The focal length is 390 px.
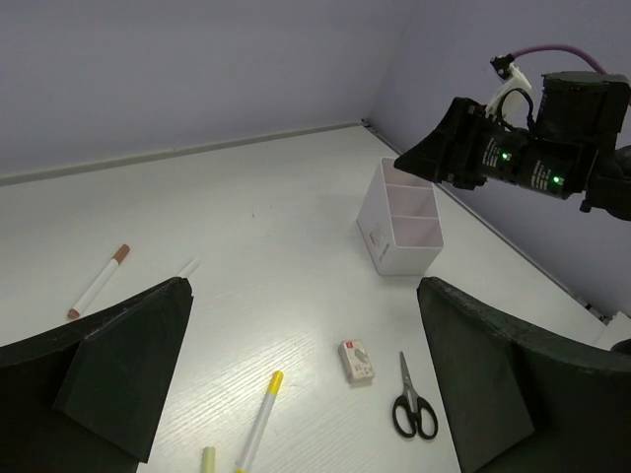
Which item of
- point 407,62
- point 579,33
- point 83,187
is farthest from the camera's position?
point 407,62

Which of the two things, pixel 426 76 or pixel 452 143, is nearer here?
pixel 452 143

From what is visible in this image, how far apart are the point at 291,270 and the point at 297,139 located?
1.295ft

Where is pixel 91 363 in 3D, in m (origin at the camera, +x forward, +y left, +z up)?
(0.086, 0.051, -0.027)

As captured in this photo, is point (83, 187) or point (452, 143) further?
point (83, 187)

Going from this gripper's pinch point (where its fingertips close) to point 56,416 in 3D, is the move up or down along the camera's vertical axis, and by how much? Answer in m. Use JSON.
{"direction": "down", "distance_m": 0.018}

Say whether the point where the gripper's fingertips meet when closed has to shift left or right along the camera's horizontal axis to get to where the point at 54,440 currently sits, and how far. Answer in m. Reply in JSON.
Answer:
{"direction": "left", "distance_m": 0.046}

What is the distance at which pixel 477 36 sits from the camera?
2.581ft

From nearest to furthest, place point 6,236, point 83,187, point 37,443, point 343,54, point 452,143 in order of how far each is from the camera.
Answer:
point 37,443
point 452,143
point 6,236
point 83,187
point 343,54

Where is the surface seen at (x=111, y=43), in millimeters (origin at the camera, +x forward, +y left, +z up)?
(567, 307, 295)

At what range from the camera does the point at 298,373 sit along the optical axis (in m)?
0.48

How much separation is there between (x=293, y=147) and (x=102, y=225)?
16.96 inches

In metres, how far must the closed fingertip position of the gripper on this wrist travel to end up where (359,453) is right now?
0.36

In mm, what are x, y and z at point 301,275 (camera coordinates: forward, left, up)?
(594, 26, -51)

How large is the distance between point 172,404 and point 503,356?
0.41 metres

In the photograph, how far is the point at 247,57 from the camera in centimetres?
72.0

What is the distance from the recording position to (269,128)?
87.8 centimetres

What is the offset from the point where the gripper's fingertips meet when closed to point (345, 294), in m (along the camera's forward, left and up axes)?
(0.441, -0.047, -0.063)

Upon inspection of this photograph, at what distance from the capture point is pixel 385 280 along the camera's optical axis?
0.64 m

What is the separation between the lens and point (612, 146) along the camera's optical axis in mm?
366

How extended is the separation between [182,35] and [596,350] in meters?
0.70

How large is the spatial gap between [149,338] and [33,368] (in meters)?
0.05

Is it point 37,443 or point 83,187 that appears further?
point 83,187

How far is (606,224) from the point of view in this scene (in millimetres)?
711

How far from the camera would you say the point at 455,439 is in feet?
0.38

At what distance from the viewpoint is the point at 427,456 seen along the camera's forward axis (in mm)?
448

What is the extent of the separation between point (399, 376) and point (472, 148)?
30.6 cm
